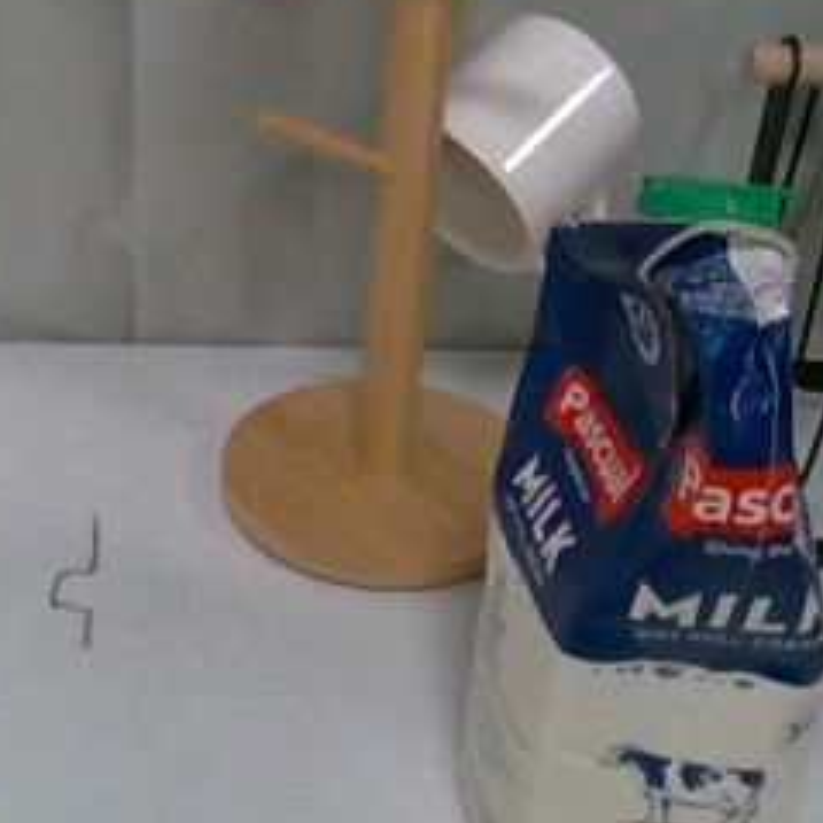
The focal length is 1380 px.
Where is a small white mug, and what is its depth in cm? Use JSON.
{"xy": [542, 111], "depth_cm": 47.1}
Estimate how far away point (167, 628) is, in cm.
47.1
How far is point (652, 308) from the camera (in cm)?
28.5
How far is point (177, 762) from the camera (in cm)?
42.0
